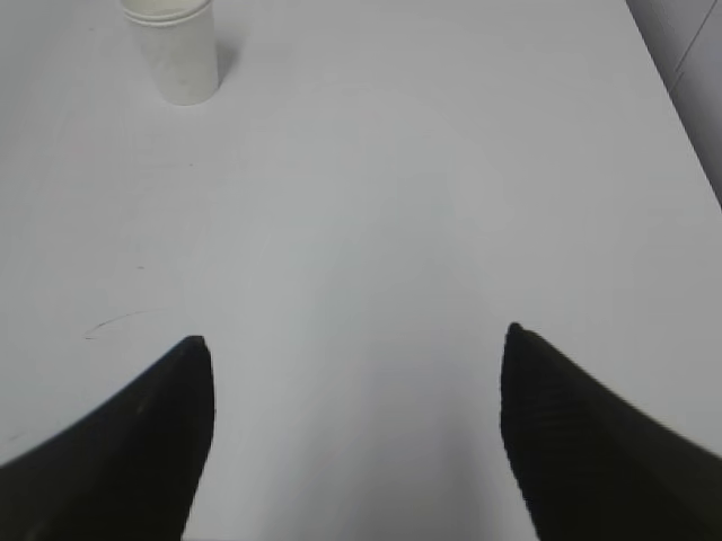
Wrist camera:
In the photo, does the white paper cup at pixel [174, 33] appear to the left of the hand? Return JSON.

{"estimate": true}

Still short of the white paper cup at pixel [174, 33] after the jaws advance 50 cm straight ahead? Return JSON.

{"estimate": false}

